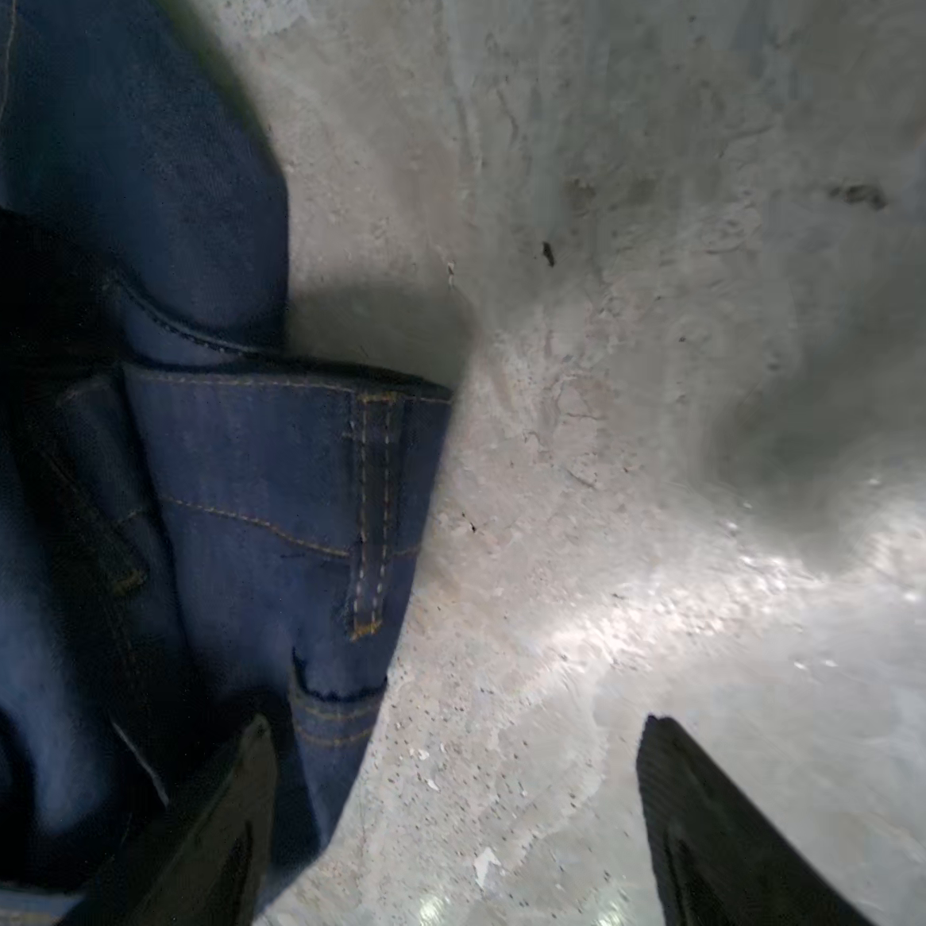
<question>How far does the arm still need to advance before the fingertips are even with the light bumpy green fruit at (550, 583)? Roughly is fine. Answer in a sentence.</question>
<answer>I don't see any light bumpy green fruit in this image.</answer>
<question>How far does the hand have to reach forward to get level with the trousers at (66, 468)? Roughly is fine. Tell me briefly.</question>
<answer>Looks like 0.08 meters.</answer>
